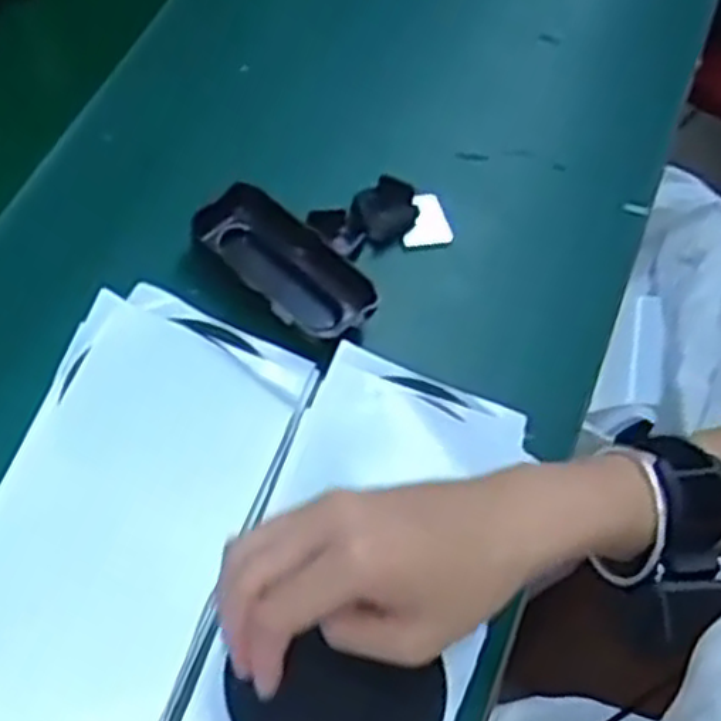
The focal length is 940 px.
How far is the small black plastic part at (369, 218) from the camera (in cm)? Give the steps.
Opposite edges: (322, 239), (416, 191)
Real span ≈ 6.2 cm
Span in pixels = sqrt((416 - 322)^2 + (239 - 191)^2) = 106 px
Depth = focal length * real span / span in pixels = 940 * 6.2 / 106 = 55.0 cm
